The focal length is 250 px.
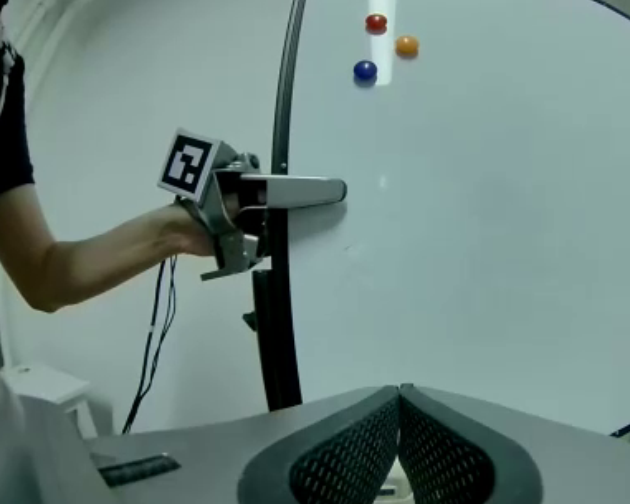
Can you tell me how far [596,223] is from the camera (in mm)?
203

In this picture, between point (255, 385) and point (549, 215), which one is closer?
point (549, 215)

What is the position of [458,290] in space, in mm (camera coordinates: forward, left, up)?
(248, -160, -44)

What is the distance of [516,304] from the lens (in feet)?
0.753

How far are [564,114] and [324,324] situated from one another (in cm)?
45.6

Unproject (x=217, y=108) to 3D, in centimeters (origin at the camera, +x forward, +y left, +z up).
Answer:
(93.2, 40.3, 54.4)

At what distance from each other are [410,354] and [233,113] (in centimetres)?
100.6

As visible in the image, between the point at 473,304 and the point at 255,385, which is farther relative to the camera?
the point at 255,385

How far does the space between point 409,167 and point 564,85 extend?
1.044 ft

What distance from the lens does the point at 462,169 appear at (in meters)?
0.255

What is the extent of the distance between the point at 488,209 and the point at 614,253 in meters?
0.231

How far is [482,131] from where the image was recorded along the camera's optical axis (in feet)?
0.824

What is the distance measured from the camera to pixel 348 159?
0.287m

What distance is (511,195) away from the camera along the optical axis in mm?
238

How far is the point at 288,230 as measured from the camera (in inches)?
11.64

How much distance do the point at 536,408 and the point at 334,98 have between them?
50.0 cm

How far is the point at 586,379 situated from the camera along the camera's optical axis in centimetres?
19.2

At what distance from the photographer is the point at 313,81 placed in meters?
0.306

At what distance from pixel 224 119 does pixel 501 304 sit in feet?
3.460

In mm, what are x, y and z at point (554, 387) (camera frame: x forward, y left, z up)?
(206, -307, -191)
